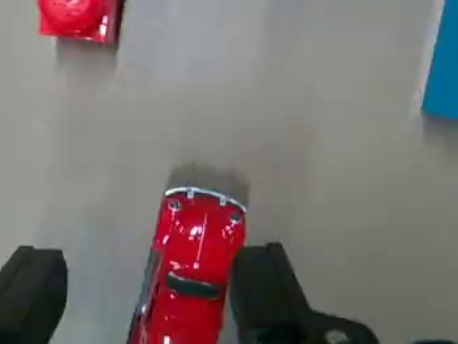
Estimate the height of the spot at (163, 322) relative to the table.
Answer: roughly 4.4 cm
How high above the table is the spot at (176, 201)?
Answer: roughly 2.2 cm
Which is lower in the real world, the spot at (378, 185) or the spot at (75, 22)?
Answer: the spot at (378, 185)
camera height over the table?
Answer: roughly 26.5 cm
